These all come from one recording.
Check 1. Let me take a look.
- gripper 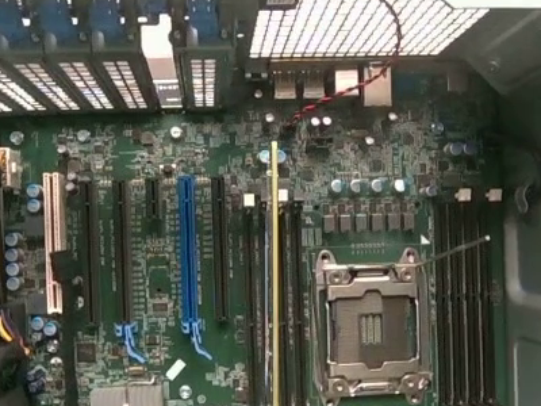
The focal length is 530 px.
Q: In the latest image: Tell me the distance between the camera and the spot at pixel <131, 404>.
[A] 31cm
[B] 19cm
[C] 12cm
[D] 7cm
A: [A]
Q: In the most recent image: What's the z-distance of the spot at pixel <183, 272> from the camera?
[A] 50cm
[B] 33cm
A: [B]
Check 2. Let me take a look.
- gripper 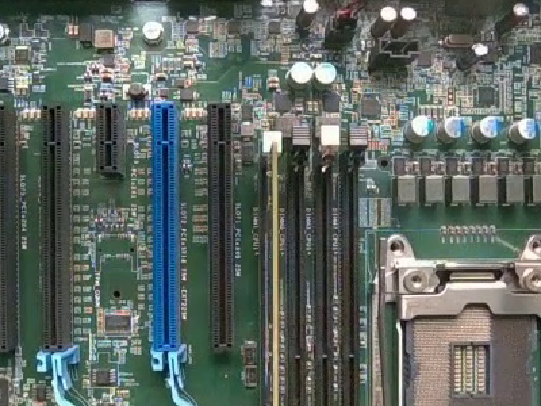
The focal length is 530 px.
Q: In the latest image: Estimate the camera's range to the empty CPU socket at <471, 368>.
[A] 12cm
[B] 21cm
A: [B]
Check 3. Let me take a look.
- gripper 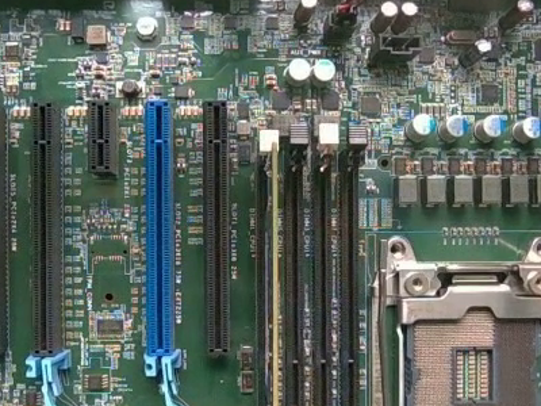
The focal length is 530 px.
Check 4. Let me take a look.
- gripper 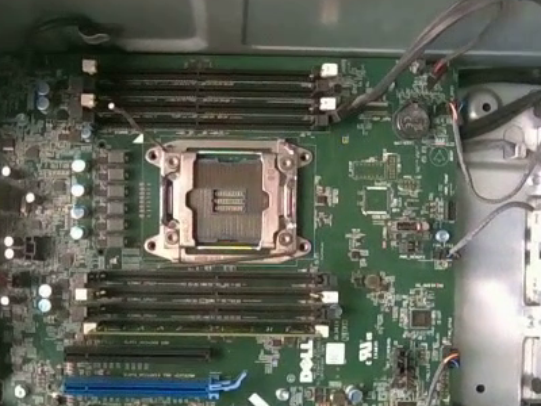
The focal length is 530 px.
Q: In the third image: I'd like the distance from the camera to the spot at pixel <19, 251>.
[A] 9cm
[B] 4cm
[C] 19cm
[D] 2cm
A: [C]
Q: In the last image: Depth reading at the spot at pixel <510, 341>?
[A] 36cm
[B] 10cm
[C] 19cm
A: [A]
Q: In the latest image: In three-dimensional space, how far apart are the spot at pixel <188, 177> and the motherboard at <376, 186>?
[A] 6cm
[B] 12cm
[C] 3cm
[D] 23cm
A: [B]
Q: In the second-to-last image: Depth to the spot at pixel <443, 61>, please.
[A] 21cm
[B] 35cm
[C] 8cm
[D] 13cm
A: [A]
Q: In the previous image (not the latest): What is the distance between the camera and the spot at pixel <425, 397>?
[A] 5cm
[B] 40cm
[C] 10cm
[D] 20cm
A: [D]
